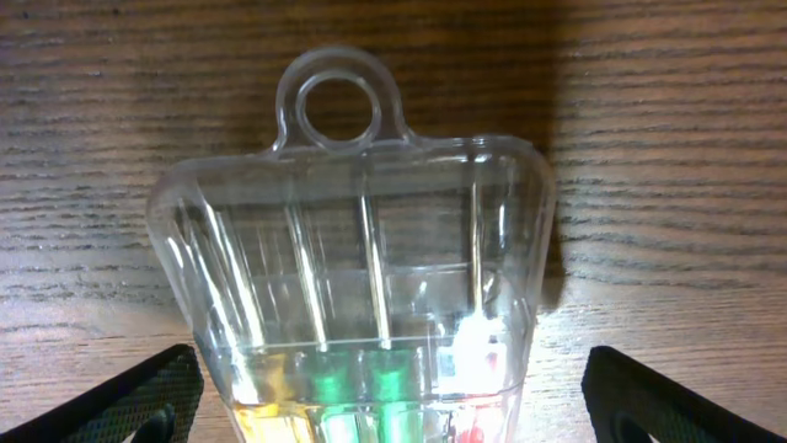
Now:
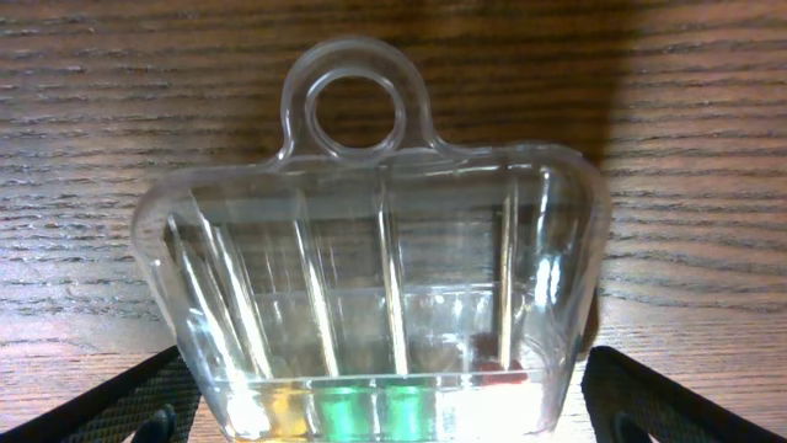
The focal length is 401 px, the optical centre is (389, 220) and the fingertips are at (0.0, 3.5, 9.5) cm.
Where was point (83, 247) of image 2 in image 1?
[94, 235]
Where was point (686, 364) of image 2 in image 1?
[643, 340]
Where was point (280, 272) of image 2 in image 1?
[274, 258]
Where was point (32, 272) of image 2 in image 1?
[47, 259]
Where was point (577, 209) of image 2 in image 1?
[532, 194]
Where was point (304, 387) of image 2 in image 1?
[296, 354]
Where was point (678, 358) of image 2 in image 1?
[635, 334]
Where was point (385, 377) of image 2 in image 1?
[369, 341]
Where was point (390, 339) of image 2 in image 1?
[374, 316]
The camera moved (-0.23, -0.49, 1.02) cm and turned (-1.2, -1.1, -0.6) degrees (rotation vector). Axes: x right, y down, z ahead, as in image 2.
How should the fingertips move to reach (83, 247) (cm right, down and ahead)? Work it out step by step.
In image 1: (94, 235)
Lens distortion: small
With the camera's turn undone = (94, 235) rotated by (1.2, 1.1, 0.6) degrees = (106, 223)
Shift in y = 223 - 247 = -24 px
Pixels from centre = 223 - 220 = 3 px
Depth = (focal length × move down - pixels from centre × move ahead) / shift = (401 × (-0.49) - 3 × 1.02) / (-24) = (-196.49 - 3.06) / (-24) = -199.55 / (-24) = 8.3 cm
Right of the camera = (x - centre x) × depth / focal length = (83 - 389) × 8.3 / 401 = -6.3 cm
Down from the camera = (y - centre y) × depth / focal length = (247 - 220) × 8.3 / 401 = 0.6 cm
Offset = (right, down, depth) - fingertips = (-6.3, 0.6, 8.3) - (0.0, 3.5, 9.5) = (-6.3, -2.9, -1.2) cm
Would closing now pinch that exact spot? no
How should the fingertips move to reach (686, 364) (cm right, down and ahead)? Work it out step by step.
In image 1: (643, 340)
Lens distortion: small
With the camera's turn undone = (643, 340) rotated by (1.2, 1.1, 0.6) degrees = (651, 335)
Shift in x = 651 - 686 = -35 px
Pixels from centre = 651 - 389 = 262 px
Depth = (focal length × move right - pixels from centre × move ahead) / shift = (401 × (-0.23) - 262 × 1.02) / (-35) = (-92.23 - 267.24) / (-35) = -359.47 / (-35) = 10.3 cm
Right of the camera = (x - centre x) × depth / focal length = (686 - 389) × 10.3 / 401 = 7.6 cm
Down from the camera = (y - centre y) × depth / focal length = (364 - 220) × 10.3 / 401 = 3.7 cm
Offset = (right, down, depth) - fingertips = (7.6, 3.7, 10.3) - (0.0, 3.5, 9.5) = (7.6, 0.2, 0.8) cm
Would closing now pinch that exact spot? no
